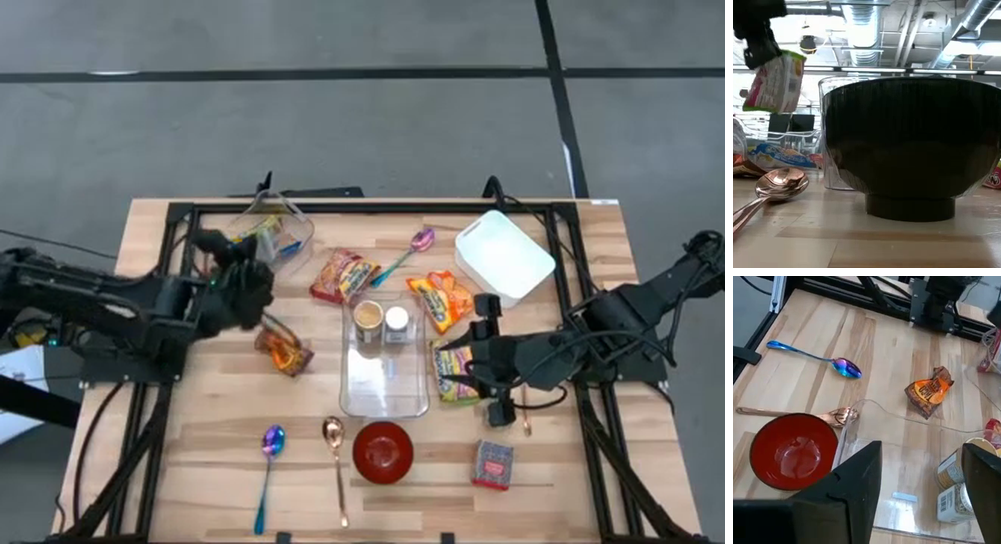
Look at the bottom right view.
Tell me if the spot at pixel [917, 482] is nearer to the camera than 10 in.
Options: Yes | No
No

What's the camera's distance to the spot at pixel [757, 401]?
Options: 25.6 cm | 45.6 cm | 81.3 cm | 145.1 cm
45.6 cm

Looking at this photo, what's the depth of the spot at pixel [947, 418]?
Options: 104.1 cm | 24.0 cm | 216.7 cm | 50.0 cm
50.0 cm

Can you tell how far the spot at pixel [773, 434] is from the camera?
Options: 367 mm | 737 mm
367 mm

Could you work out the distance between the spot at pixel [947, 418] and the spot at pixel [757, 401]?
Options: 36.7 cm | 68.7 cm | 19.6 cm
36.7 cm

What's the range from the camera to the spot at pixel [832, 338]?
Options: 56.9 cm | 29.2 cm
56.9 cm

